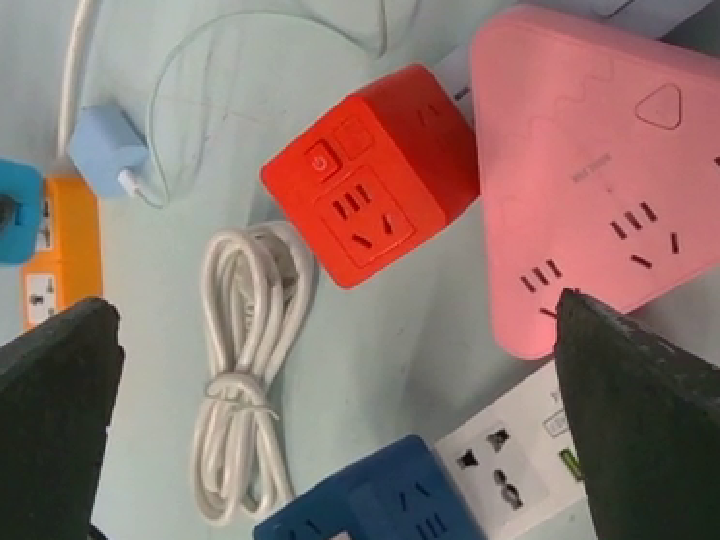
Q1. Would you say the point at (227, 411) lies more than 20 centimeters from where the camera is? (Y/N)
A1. Y.

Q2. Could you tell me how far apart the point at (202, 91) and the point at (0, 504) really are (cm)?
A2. Approximately 40.9 centimeters.

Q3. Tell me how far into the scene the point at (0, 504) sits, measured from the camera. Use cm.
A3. The depth is 9.7 centimeters.

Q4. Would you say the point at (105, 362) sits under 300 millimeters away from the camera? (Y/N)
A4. Y.

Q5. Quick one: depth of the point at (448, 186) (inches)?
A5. The point at (448, 186) sits about 11.9 inches away.

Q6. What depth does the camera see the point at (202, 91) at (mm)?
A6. I'd estimate 481 millimeters.

